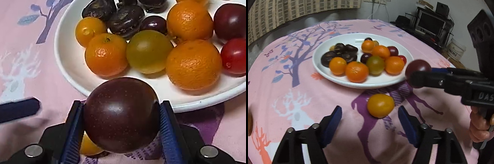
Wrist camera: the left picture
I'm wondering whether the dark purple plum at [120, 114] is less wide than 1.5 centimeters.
no
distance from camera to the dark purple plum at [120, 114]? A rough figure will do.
10 centimeters.
